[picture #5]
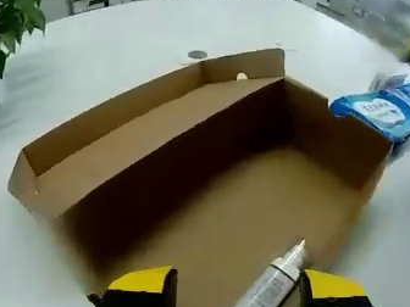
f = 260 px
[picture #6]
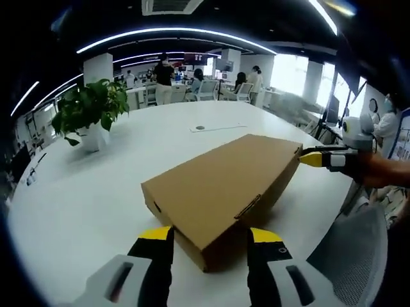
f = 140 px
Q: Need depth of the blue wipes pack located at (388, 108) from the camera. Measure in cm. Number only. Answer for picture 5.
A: 34.2
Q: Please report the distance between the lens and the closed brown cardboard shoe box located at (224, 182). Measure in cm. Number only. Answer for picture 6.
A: 15.3
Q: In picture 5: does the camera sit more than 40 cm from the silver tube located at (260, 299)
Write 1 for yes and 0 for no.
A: 0
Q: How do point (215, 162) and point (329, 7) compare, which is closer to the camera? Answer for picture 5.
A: point (215, 162)
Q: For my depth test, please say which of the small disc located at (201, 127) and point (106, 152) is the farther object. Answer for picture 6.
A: small disc located at (201, 127)
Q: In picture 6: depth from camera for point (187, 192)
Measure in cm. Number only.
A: 14.3
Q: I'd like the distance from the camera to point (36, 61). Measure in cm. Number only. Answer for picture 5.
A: 51.7
